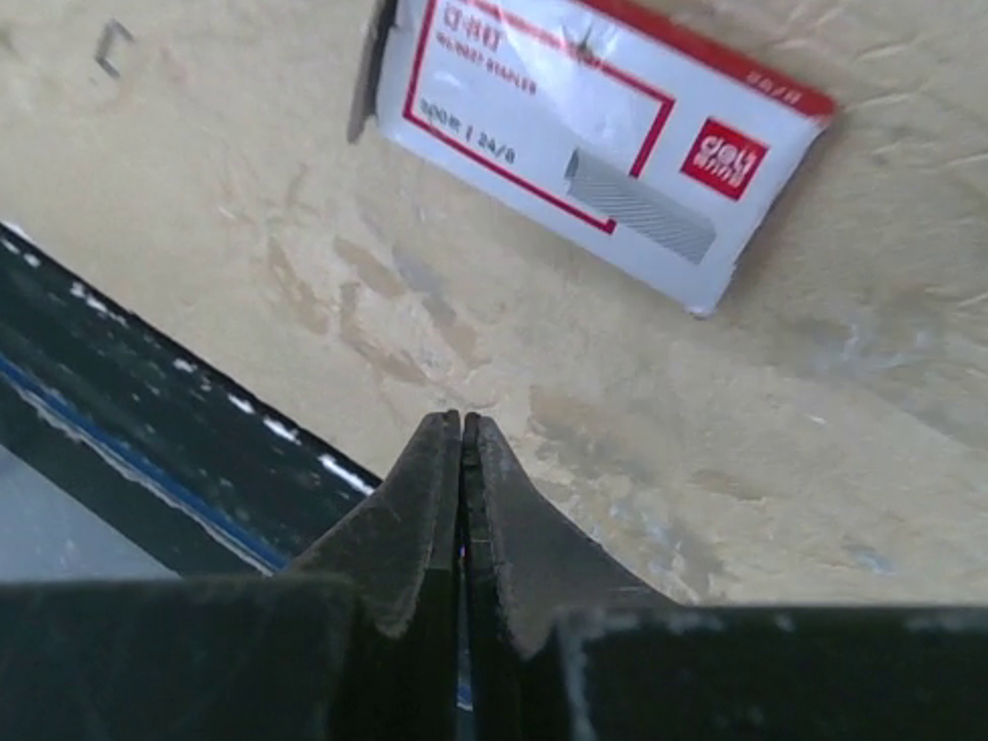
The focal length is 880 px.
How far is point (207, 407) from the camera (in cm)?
25.7
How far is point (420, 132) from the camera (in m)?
0.156
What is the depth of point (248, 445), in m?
0.258
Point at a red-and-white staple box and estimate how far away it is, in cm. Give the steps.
Pixel: (599, 110)
Edge pixels: (378, 11), (772, 208)
Apparent size = √((772 − 378)² + (208 − 11)²) = 441 px
Actual size ≈ 7.2 cm
Distance = focal length × actual size ÷ apparent size = 880 × 7.2 ÷ 441 = 14.4 cm
